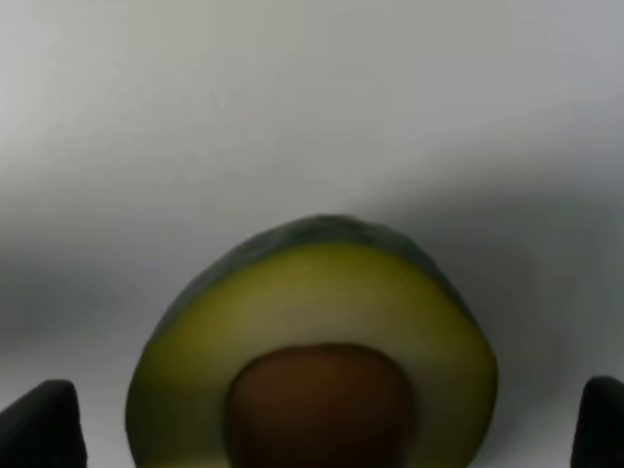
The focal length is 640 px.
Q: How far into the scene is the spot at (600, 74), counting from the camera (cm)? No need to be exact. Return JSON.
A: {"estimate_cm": 13}
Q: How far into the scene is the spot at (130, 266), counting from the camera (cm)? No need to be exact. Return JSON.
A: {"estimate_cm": 16}
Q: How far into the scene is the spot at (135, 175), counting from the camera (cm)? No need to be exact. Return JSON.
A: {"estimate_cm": 15}
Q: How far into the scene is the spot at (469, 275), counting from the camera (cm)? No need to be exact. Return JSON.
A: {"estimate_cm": 15}
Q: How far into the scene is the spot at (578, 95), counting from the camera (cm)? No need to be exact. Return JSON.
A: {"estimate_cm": 13}
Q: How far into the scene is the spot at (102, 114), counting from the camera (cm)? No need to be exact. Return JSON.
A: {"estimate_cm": 15}
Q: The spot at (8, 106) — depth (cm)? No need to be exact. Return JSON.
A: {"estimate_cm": 15}
